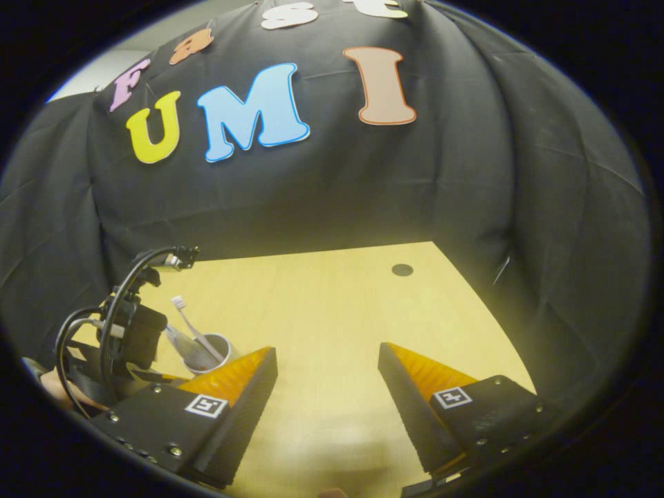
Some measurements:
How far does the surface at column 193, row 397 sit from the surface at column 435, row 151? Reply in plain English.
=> About 652 mm, straight-line.
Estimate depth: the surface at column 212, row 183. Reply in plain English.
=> Roughly 586 mm.
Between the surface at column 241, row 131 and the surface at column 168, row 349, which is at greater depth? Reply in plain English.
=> The surface at column 241, row 131 is further.
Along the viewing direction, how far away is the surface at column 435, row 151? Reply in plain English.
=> Close to 486 mm.
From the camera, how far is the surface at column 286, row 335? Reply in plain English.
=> Roughly 369 mm from the viewpoint.
